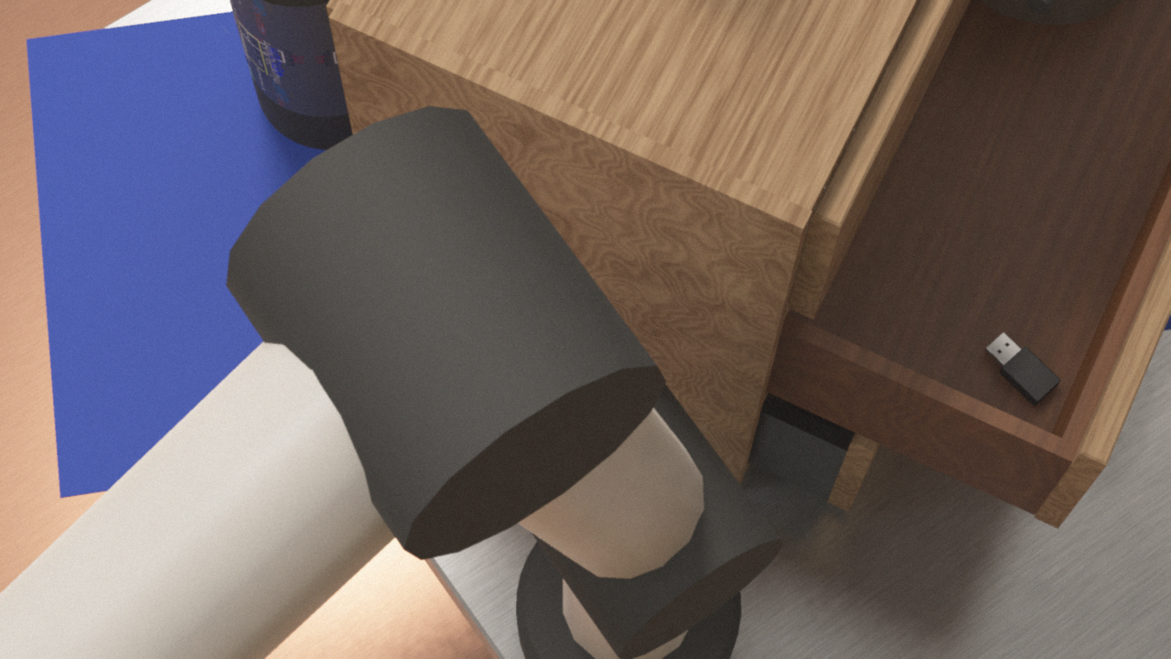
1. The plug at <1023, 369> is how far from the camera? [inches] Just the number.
38.7
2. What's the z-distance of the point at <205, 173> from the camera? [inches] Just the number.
45.6
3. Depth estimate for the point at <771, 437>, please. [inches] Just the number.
41.0
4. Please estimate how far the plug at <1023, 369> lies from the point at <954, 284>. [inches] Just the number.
2.2
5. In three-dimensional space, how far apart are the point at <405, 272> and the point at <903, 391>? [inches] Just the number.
16.4
